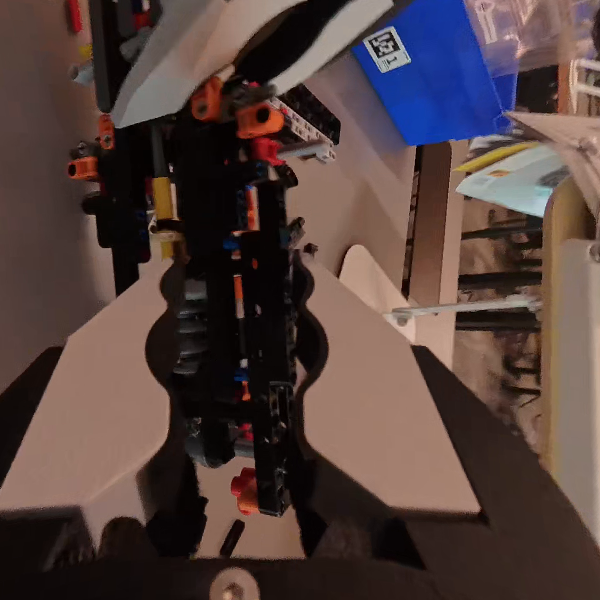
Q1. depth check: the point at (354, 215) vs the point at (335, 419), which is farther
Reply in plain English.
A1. The point at (354, 215), it's more distant.

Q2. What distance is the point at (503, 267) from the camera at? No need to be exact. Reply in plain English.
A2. Looks like 380cm.

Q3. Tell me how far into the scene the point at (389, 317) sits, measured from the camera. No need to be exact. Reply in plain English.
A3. Roughly 45cm from the viewpoint.

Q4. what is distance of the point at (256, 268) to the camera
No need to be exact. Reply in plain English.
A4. Looks like 15cm.

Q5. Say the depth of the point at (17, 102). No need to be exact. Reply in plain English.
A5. Its depth is about 17cm.

